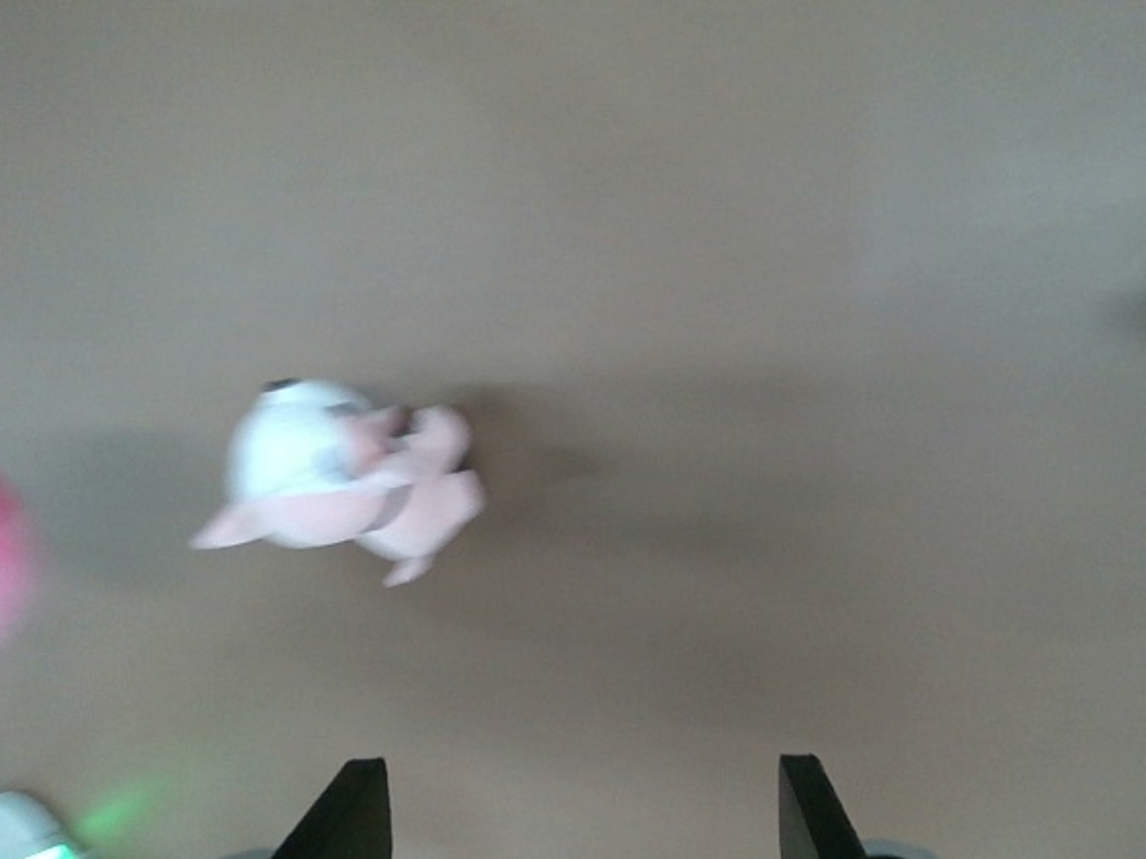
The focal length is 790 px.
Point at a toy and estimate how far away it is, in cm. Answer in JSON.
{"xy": [325, 468], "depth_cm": 50.3}
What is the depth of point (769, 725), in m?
0.619
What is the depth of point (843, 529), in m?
0.563
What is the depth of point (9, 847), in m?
0.922
